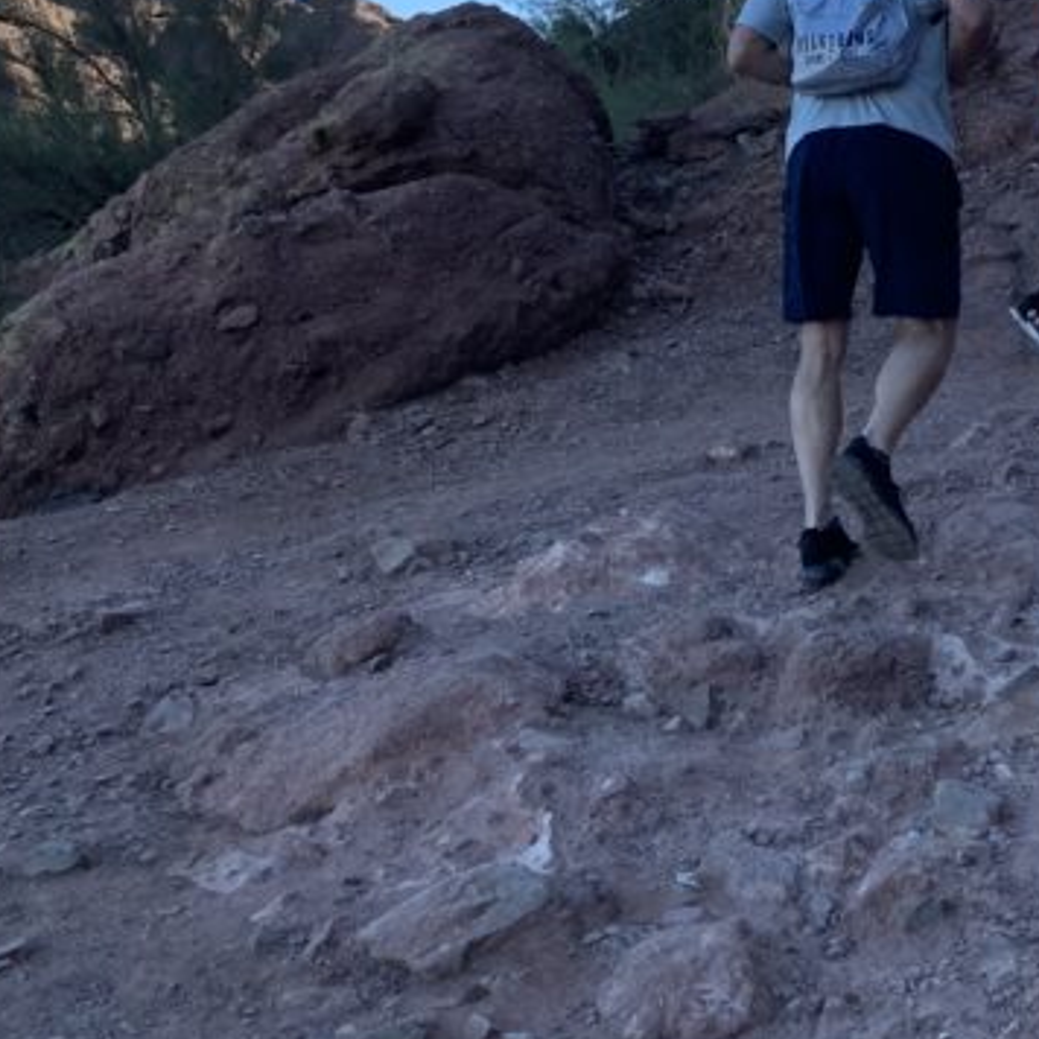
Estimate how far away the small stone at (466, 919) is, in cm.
401.6
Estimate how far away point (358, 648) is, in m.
5.340
